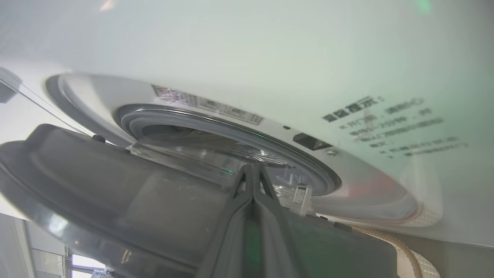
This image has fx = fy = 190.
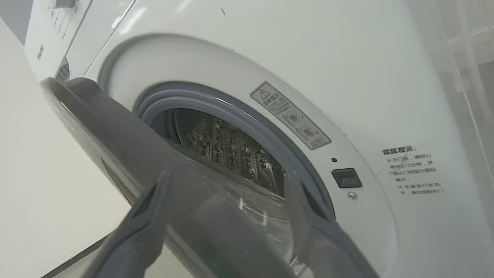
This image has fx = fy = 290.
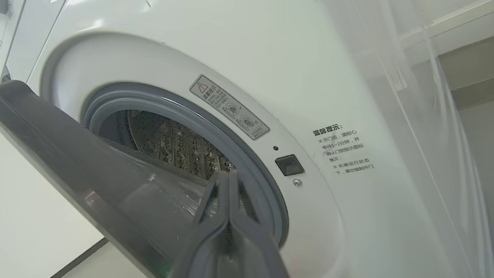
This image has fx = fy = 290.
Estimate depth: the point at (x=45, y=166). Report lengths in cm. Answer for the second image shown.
142.8 cm.
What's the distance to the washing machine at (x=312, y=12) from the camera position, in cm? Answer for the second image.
17.1 cm.
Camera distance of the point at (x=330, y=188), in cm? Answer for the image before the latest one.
28.8 cm.
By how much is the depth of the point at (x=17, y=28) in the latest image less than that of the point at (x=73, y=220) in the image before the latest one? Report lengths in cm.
125.4 cm.
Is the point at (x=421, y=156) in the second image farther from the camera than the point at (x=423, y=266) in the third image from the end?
Nope.
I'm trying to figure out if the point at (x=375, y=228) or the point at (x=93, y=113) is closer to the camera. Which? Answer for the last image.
The point at (x=375, y=228).
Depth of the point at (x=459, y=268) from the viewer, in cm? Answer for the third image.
25.1 cm.
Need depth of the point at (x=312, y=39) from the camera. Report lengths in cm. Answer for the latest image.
15.4 cm.
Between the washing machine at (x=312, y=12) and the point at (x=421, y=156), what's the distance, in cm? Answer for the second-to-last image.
11.9 cm.
